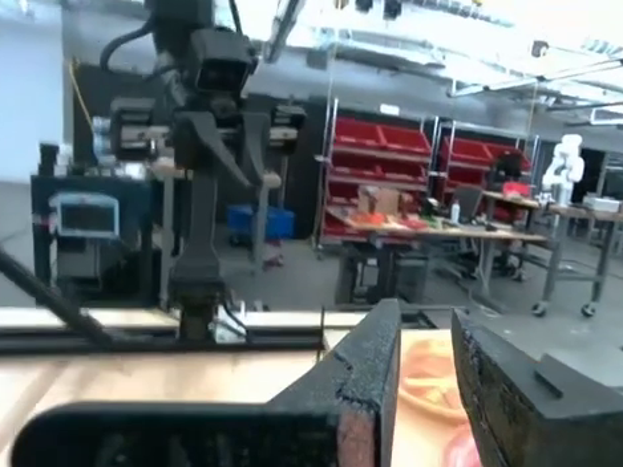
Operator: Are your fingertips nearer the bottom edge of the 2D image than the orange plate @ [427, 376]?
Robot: No.
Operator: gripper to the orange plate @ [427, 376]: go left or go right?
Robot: Should be right.
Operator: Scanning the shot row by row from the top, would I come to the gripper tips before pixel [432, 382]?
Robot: Yes.
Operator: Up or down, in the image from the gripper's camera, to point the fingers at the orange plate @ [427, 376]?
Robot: Down, toward the orange plate @ [427, 376].
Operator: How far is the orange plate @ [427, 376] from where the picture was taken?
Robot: Roughly 44.4 centimetres from the viewpoint.
